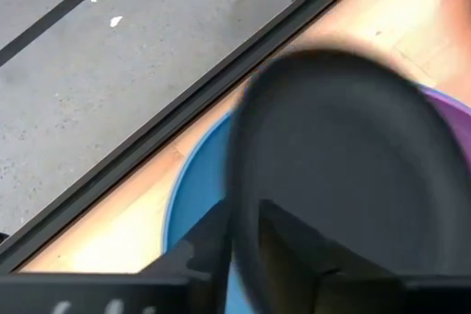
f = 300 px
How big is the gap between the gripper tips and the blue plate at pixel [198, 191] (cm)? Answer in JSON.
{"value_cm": 12.7}
